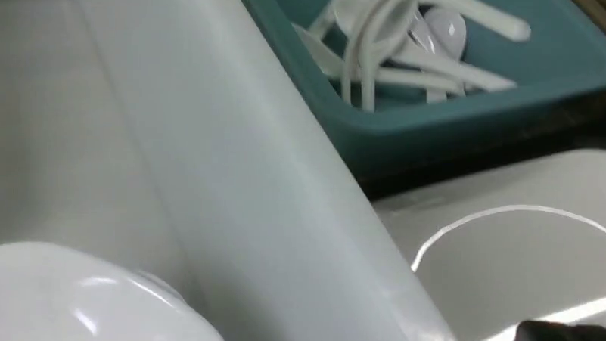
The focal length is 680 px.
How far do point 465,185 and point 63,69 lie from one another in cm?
28.0

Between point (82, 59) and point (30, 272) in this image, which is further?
point (82, 59)

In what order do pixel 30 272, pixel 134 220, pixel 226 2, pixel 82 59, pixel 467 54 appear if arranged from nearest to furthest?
pixel 30 272, pixel 226 2, pixel 134 220, pixel 82 59, pixel 467 54

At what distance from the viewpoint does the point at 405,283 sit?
0.772ft

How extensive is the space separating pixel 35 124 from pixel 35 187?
51mm

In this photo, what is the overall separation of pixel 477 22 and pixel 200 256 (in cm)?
30.5

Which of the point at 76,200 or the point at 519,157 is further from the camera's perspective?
the point at 519,157

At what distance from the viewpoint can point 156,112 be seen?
0.393 meters

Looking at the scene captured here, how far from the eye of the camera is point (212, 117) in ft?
1.058

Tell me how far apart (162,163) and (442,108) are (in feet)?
0.539

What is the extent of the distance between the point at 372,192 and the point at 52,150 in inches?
7.89

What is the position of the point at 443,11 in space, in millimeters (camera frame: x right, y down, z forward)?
(114, -128, 556)

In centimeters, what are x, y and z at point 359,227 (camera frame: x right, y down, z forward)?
(2.1, 2.1, 24.7)

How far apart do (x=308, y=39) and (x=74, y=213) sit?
21.8cm

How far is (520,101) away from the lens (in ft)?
1.325

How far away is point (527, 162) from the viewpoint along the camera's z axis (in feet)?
1.598

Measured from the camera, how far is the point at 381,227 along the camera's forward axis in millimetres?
250

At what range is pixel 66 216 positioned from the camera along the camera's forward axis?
0.390 metres

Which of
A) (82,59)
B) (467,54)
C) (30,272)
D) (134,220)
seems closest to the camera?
(30,272)

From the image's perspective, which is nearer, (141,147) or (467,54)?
(141,147)

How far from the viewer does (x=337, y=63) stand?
1.672ft

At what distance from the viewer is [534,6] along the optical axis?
1.655 ft

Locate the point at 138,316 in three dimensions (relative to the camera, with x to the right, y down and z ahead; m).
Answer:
(-0.062, 0.055, 0.255)
